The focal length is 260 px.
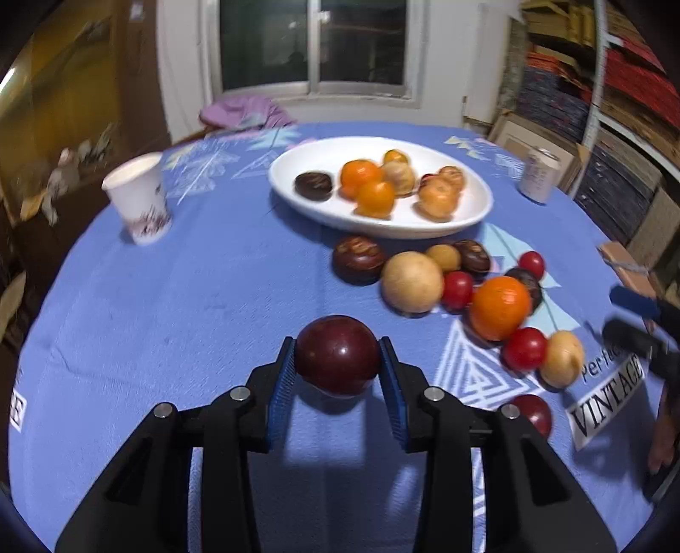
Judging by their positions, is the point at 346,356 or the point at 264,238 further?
the point at 264,238

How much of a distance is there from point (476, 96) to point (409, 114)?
0.457 metres

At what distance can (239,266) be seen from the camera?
0.209 metres

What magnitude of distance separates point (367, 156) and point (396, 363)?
13.42 inches

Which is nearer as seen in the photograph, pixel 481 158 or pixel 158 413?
pixel 158 413

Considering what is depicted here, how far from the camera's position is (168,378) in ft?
0.444

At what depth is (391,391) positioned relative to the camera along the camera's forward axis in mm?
87

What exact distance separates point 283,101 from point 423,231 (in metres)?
1.316

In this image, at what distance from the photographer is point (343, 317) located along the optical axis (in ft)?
0.373

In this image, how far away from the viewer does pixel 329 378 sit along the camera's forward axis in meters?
0.098

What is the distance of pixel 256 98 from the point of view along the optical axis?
860 millimetres

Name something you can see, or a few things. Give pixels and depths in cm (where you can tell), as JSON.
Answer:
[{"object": "dark red plum", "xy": [338, 355], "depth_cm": 9.9}, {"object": "tan ball", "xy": [410, 281], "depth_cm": 16.6}, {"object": "paper cup", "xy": [138, 198], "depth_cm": 19.6}, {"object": "white oval plate", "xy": [332, 209]}, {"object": "purple cloth", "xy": [247, 111], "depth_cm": 86.7}, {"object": "drink can", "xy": [538, 175], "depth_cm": 30.3}]

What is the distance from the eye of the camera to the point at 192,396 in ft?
0.426

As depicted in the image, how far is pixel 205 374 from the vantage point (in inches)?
5.56

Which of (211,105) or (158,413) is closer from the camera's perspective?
(158,413)

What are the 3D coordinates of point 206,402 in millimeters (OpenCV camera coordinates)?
(-76, 72, 129)

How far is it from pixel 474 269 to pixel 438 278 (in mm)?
46

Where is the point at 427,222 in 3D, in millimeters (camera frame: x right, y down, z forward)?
(91, -57, 245)
